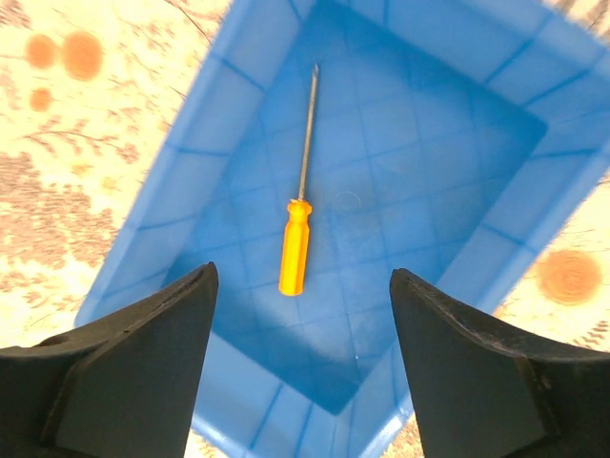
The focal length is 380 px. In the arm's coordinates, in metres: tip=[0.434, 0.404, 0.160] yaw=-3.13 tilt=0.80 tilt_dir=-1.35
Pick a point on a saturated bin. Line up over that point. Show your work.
Saturated bin: pixel (448, 191)
Where the gripper would land: (343, 237)
Error right in the picture ≈ 0.073 m
Error up in the picture ≈ 0.035 m
Picture right, in the arm's axes = (cos(yaw), sin(yaw)) = (cos(-3.13), sin(-3.13)) = (-1.000, -0.012)
Picture up, in the arm's axes = (-sin(yaw), cos(yaw)) = (0.012, -1.000)
Move = error right * picture right + error up * picture up = 0.073 * (-1.000, -0.012) + 0.035 * (0.012, -1.000) = (-0.073, -0.036) m
New position = tip + move = (0.434, 0.404) + (-0.073, -0.036) = (0.361, 0.368) m
Distance to move = sqrt((-0.073)^2 + (-0.036)^2) = 0.081 m
Lined up before the move (within 0.02 m)? 0.081 >= 0.02, so no
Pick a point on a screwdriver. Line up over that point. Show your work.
Screwdriver: pixel (295, 258)
Where the gripper would land: (343, 237)
Error right in the picture ≈ -0.031 m
Error up in the picture ≈ -0.013 m
Picture right, in the arm's axes = (cos(yaw), sin(yaw)) = (cos(-3.13), sin(-3.13)) = (-1.000, -0.012)
Picture up, in the arm's axes = (-sin(yaw), cos(yaw)) = (0.012, -1.000)
Move = error right * picture right + error up * picture up = -0.031 * (-1.000, -0.012) + (-0.013) * (0.012, -1.000) = (0.031, 0.013) m
New position = tip + move = (0.434, 0.404) + (0.031, 0.013) = (0.465, 0.417) m
Distance to move = sqrt(0.031^2 + 0.013^2) = 0.034 m
Lined up before the move (within 0.02 m)? 0.034 >= 0.02, so no
